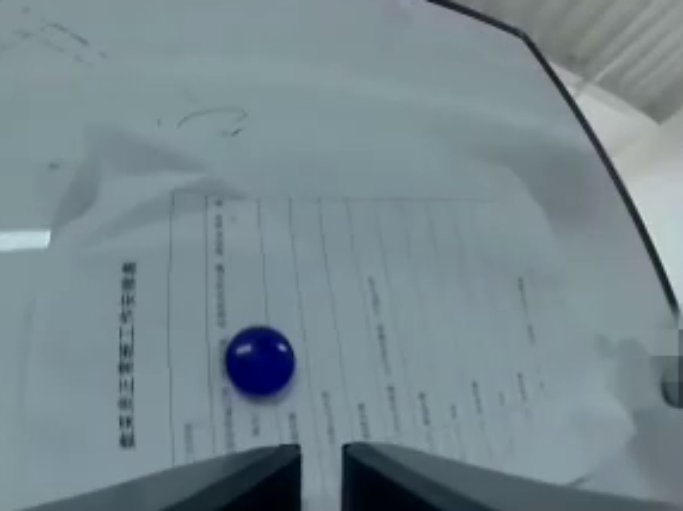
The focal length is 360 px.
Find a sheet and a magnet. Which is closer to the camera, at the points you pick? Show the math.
Sheet: pixel (347, 311), depth ≈ 17.9 cm
Magnet: pixel (259, 361), depth ≈ 15.2 cm
Compare the depths: 15.2 < 17.9
Answer: magnet
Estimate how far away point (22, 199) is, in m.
0.16
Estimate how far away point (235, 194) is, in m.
0.19
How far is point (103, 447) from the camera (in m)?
0.12
